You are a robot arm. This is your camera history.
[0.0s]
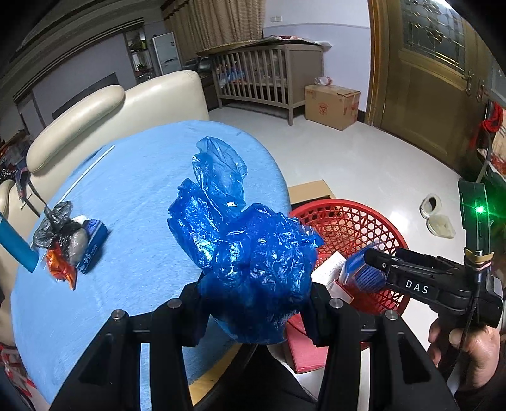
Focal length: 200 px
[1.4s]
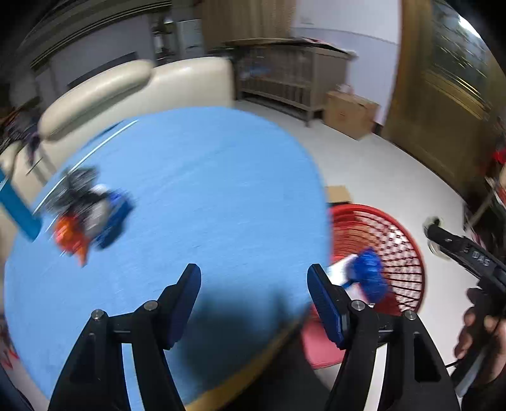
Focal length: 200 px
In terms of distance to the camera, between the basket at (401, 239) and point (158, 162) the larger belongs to point (158, 162).
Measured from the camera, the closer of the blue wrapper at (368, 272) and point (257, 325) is point (257, 325).
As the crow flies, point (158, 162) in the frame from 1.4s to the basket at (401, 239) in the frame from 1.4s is fifty-one centimetres.
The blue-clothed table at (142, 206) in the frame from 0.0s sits thirty-one centimetres from the camera.
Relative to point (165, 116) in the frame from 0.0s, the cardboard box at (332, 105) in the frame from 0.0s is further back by seventy-nine centimetres.
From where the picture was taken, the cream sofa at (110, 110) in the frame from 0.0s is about fifty-three centimetres away.
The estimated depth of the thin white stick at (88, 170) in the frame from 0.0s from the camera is forty-nine centimetres.
